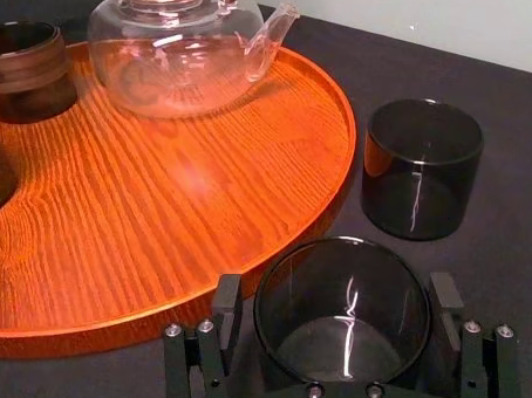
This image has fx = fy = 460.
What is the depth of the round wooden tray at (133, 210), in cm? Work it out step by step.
Physical span ≈ 20.9 cm
Opposite edges: (11, 201), (342, 201)
Span in the image = 342 − 11 = 331 px
Distance from the camera = focal length × physical span ÷ span in the image = 460 × 20.9 ÷ 331 = 29.0 cm
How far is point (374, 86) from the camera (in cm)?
41.3
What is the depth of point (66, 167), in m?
0.316
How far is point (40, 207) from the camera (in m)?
0.285
